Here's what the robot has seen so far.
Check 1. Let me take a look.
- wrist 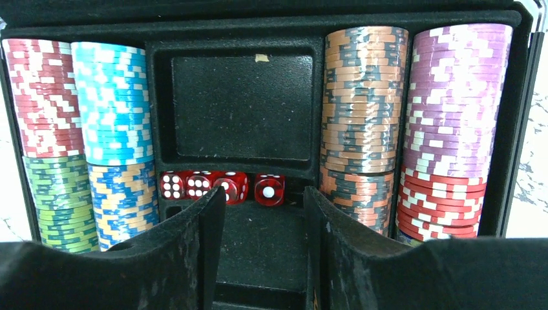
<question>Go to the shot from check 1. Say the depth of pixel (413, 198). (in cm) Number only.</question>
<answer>14.3</answer>
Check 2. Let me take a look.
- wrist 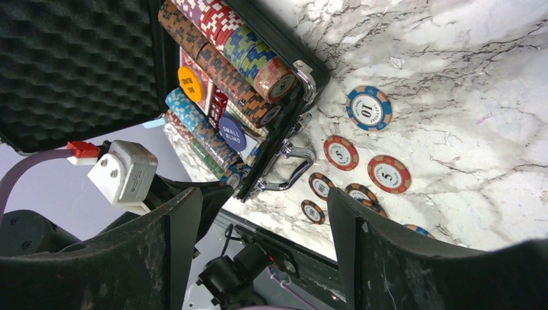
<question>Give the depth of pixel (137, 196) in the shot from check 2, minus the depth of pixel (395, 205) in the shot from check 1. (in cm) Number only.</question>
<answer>8.2</answer>
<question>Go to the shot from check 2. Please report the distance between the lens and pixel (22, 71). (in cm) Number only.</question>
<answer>30.6</answer>
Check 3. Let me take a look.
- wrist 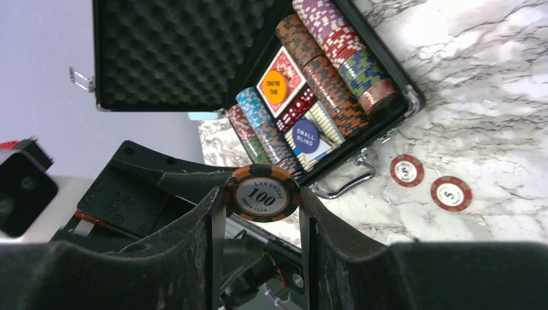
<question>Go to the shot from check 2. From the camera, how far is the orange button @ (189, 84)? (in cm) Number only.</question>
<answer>36.3</answer>
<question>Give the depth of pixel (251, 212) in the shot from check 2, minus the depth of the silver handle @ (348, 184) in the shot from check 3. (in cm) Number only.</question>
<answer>16.4</answer>
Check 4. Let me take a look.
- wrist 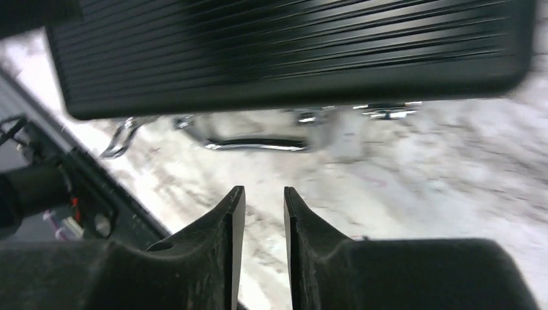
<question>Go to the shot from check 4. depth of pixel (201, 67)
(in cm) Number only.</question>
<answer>15.3</answer>
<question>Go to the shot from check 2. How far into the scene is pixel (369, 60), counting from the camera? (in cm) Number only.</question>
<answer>20.8</answer>
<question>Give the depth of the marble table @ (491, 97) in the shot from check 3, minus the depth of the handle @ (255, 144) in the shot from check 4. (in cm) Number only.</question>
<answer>3.8</answer>
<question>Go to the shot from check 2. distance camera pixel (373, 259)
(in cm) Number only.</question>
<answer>7.9</answer>
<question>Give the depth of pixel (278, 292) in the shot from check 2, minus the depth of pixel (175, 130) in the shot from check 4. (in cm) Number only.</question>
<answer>43.0</answer>
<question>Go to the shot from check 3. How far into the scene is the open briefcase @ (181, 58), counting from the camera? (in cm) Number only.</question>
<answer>39.9</answer>
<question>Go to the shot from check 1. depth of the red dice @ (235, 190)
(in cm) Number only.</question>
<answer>16.9</answer>
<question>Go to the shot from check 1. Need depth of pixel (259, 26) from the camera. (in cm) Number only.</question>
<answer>13.7</answer>
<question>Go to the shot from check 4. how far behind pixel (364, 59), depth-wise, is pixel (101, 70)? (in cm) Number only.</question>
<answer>8.1</answer>
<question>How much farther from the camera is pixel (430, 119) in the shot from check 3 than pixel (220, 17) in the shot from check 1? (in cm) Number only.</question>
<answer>15.5</answer>
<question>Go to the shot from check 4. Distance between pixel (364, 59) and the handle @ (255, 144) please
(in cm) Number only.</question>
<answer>11.9</answer>
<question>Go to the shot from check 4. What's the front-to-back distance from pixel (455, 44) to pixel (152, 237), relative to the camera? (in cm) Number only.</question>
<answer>22.9</answer>
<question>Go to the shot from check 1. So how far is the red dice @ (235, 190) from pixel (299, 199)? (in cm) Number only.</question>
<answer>4.0</answer>
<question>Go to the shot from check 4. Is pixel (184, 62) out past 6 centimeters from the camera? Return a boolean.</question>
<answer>true</answer>
